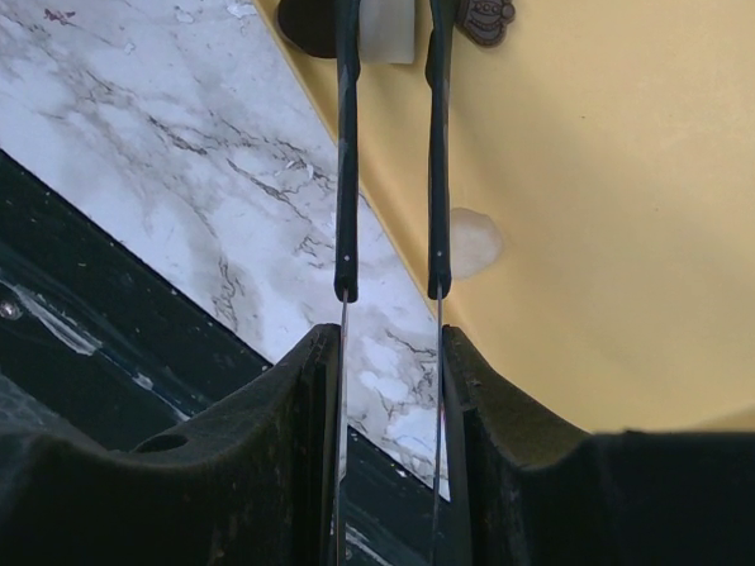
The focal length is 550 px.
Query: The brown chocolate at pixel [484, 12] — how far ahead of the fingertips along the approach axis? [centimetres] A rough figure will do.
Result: about 12 centimetres
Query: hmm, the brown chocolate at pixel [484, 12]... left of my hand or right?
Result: right
